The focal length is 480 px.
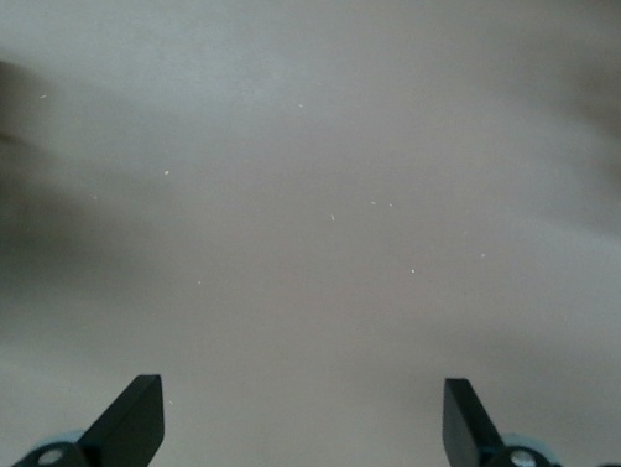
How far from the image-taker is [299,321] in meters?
0.627

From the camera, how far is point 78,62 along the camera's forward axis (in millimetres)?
617

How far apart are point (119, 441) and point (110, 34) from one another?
0.605 m

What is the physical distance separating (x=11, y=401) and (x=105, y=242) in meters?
0.271

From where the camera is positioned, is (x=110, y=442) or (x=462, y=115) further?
(x=462, y=115)

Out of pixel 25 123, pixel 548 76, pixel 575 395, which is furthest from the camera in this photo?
pixel 25 123

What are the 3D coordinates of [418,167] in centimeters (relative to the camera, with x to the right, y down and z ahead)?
(13.4, -8.1, 58.1)

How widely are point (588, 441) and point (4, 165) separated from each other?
2.761ft

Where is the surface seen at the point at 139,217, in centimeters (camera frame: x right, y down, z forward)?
(-22.2, -2.2, 63.5)

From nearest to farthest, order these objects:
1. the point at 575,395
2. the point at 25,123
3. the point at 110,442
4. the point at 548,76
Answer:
1. the point at 110,442
2. the point at 548,76
3. the point at 575,395
4. the point at 25,123

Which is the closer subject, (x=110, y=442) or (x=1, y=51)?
(x=110, y=442)

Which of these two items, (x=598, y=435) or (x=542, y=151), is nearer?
(x=542, y=151)

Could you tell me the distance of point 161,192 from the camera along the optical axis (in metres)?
0.627

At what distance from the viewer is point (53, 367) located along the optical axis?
2.232ft

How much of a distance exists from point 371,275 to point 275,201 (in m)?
0.154

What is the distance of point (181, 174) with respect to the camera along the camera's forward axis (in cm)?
62.0

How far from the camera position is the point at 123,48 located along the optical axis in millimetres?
607

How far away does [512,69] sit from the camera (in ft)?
1.810

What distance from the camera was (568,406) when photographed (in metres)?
0.597

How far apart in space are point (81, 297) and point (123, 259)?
8.1cm

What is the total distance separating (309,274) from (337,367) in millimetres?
128

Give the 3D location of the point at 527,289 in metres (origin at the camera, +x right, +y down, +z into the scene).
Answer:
(0.272, 0.070, 0.584)

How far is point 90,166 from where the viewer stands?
634 mm
